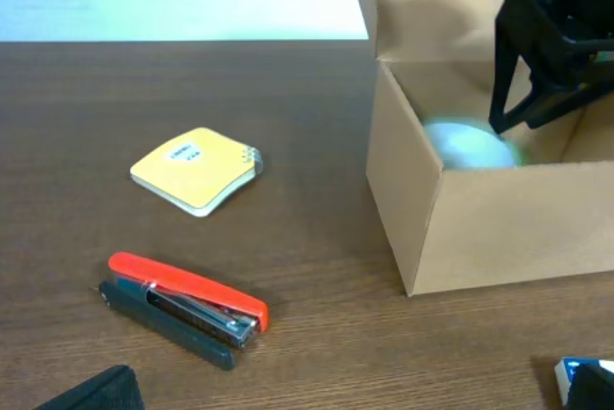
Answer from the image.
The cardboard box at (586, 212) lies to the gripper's right.
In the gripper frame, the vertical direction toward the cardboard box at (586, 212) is down.
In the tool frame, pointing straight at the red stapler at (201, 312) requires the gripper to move down.
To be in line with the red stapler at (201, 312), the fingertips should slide 3.5 in to the left.
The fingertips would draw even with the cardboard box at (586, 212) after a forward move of 6.6 in.
